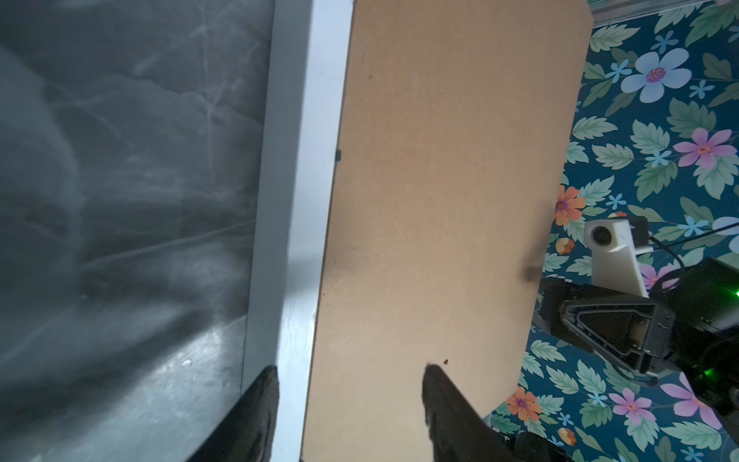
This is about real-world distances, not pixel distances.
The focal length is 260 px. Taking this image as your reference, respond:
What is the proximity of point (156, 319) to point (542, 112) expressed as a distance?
316 mm

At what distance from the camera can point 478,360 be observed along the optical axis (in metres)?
0.249

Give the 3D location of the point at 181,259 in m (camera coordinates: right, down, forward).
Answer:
(-0.062, 0.008, 0.092)

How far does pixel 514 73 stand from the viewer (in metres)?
0.187

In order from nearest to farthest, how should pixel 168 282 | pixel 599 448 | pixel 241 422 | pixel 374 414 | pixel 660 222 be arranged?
pixel 241 422 → pixel 168 282 → pixel 374 414 → pixel 660 222 → pixel 599 448

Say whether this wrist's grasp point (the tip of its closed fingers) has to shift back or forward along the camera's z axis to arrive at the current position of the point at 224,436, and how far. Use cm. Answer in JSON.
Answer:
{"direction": "back", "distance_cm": 3.8}

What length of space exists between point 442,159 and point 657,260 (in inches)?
26.53

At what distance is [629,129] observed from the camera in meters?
0.526

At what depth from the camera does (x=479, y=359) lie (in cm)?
25.1

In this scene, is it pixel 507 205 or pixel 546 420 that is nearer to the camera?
pixel 507 205

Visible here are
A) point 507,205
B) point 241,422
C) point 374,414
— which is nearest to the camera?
point 241,422

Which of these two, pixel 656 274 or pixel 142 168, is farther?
pixel 656 274

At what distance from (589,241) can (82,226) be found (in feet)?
1.318

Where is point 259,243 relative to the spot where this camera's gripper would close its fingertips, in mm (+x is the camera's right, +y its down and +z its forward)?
(-40, -47, 14)

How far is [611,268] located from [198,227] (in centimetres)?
37.8

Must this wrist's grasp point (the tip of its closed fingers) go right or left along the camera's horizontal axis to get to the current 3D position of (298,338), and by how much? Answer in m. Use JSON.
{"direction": "left", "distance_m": 0.023}

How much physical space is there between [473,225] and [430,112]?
91 millimetres

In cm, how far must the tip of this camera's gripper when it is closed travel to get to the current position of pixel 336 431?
8.0

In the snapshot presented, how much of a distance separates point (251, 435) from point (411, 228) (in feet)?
0.370

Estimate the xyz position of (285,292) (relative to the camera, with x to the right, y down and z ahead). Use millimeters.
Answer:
(-27, 21, 98)

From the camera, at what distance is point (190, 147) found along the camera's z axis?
8.8 cm

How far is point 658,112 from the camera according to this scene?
19.61 inches

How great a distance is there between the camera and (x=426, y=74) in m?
0.130

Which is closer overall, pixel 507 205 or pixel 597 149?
pixel 507 205

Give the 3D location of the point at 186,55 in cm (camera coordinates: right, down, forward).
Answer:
(-5.4, -5.4, 8.3)

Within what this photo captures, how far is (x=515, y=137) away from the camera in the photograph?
0.214 m

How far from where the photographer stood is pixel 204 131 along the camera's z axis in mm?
90
